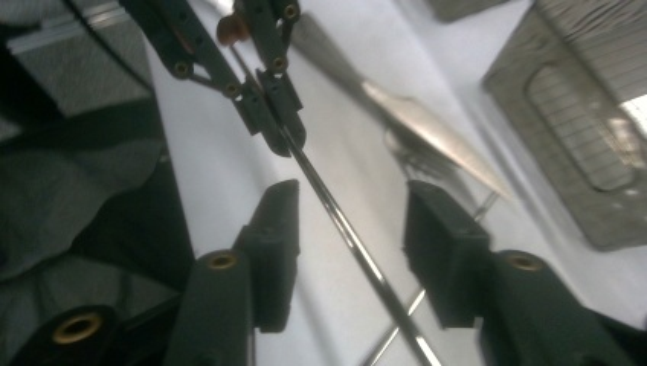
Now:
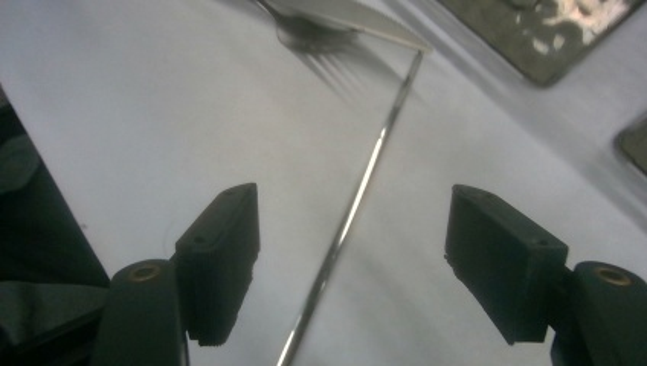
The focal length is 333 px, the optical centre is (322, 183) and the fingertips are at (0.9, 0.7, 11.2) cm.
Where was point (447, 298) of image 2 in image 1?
out of view
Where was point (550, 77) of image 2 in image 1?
[607, 244]
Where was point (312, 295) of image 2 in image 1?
out of view
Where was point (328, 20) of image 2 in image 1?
[432, 142]
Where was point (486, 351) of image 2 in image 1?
out of view
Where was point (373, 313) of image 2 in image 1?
out of view
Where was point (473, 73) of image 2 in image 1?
[540, 220]
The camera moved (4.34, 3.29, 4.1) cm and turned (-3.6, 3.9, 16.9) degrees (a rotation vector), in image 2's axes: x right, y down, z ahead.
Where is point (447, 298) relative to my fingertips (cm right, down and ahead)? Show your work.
In image 1: out of view, so can't triangulate
Estimated depth ≈ 15.9 cm
Right of the camera = (x - centre x) · depth / focal length = (447 - 322) · 15.9 / 333 = 6.0 cm
Down from the camera = (y - centre y) · depth / focal length = (298 - 183) · 15.9 / 333 = 5.5 cm
From the fingertips = (right, down, depth) - fingertips = (6.0, 5.5, 15.9) - (0.9, 0.7, 11.2) = (5.1, 4.8, 4.7) cm
Between the fingers? no
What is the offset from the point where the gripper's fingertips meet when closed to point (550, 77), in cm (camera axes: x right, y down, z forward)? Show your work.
In image 1: (607, 244)
Lens distortion: small
Without the rotation = (607, 244) rotated by (3.6, -3.9, -16.9) degrees = (572, 143)
Disparity in y = 143 - 77 = 66 px
Pixels from centre = 143 - 183 = -40 px
Depth = (focal length · move down - pixels from centre · move ahead) / disparity = (333 · 3.29 - (-40) · 4.1) / 66 = (1095.57 - (-164)) / 66 = 1259.57 / 66 = 19.1 cm
Right of the camera ≈ 13.2 cm
Down from the camera ≈ -6.2 cm
From the fingertips = (right, down, depth) - fingertips = (13.2, -6.2, 19.1) - (0.9, 0.7, 11.2) = (12.3, -6.9, 7.9) cm
Between the fingers? no
